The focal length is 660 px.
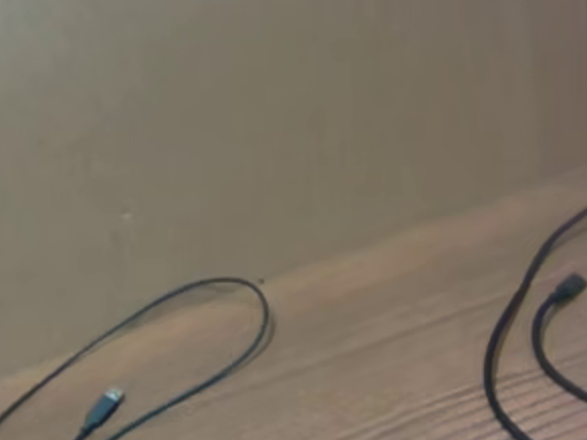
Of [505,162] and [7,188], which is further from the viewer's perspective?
[505,162]

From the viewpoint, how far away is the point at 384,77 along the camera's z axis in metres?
0.641

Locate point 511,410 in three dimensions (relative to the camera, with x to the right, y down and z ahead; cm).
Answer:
(12.6, 11.3, 41.6)

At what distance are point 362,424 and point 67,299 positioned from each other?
32.5cm

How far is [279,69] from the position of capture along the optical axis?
0.612 metres

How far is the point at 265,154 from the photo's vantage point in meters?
0.631

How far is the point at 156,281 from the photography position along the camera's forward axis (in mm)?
637

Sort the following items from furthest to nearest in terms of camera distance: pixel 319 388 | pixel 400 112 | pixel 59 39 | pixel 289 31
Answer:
1. pixel 400 112
2. pixel 289 31
3. pixel 59 39
4. pixel 319 388

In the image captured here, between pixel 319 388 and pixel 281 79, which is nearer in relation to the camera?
pixel 319 388

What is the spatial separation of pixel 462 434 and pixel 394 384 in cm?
6.7

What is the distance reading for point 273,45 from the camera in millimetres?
604

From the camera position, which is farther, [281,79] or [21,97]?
[281,79]

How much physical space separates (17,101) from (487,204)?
0.464m

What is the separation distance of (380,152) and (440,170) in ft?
0.218

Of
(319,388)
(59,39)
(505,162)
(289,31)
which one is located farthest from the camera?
(505,162)

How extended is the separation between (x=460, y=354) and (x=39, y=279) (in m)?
0.380

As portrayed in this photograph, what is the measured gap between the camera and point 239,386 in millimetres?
504

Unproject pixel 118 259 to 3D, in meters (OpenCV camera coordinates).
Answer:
(-0.171, 0.038, 0.620)

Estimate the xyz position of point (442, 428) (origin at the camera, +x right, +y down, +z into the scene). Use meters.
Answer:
(0.087, 0.126, 0.415)

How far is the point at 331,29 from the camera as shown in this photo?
614 millimetres

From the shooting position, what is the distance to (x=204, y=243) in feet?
2.098

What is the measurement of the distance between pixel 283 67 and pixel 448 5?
0.526 feet

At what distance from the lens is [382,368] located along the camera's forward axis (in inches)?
19.09
